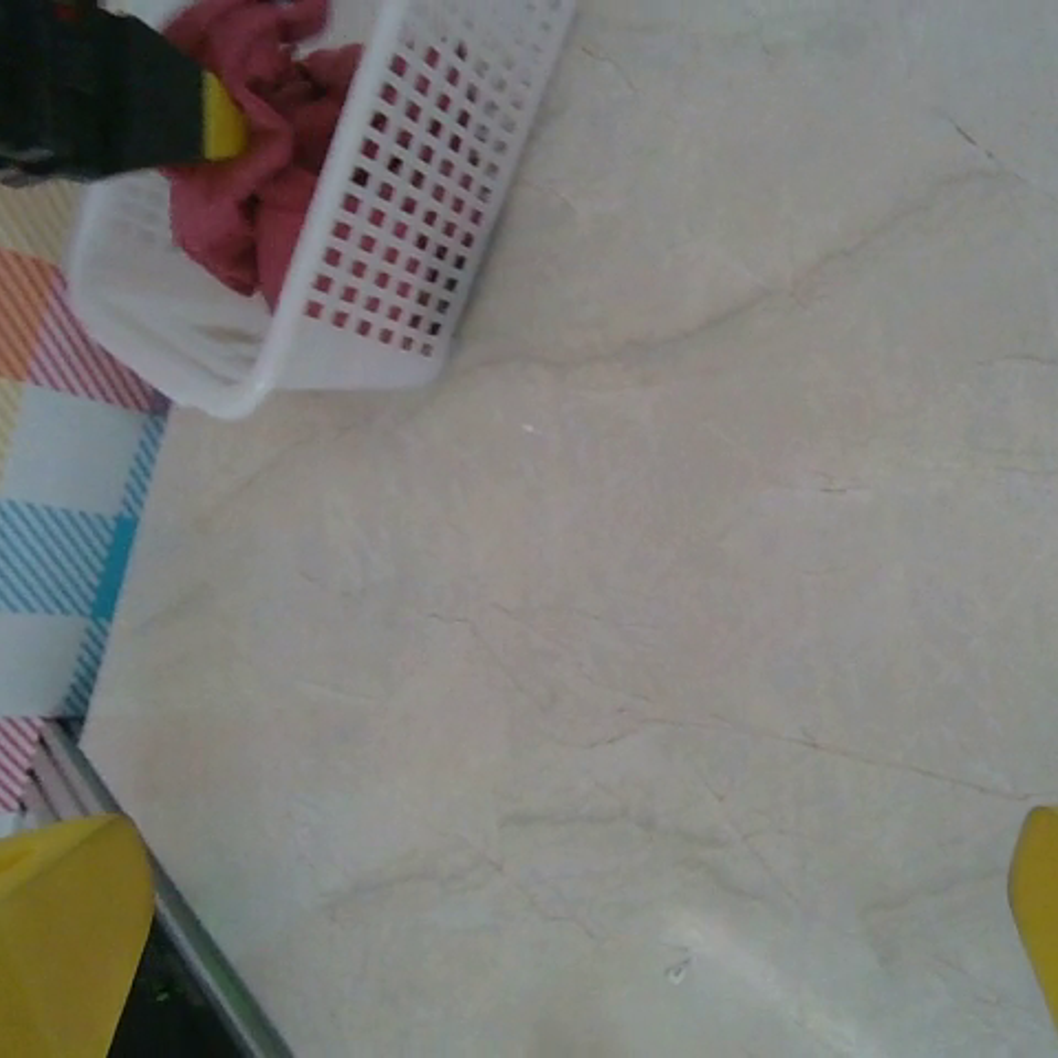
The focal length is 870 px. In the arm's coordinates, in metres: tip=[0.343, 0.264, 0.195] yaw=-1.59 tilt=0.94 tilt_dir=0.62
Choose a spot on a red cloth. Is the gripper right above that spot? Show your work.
Red cloth: at (236, 210)
Going straight down, the gripper lands at: (1011, 790)
Error right in the image ≈ -0.282 m
Error up in the image ≈ 0.260 m
Image right, in the arm's axes = (cos(yaw), sin(yaw)) = (cos(-1.59), sin(-1.59)) = (-0.019, -1.000)
Image up, in the arm's axes = (-sin(yaw), cos(yaw)) = (1.000, -0.019)
Move = error right × image right + error up × image up = -0.282 × (-0.019, -1.000) + 0.260 × (1.000, -0.019) = (0.265, 0.277) m
Target = tip + move = (0.343, 0.264) + (0.265, 0.277) = (0.608, 0.541) m
Distance to move = √(0.265² + 0.277²) = 0.383 m
Lined up (within 0.02 m)? 0.383 ≥ 0.02, so no
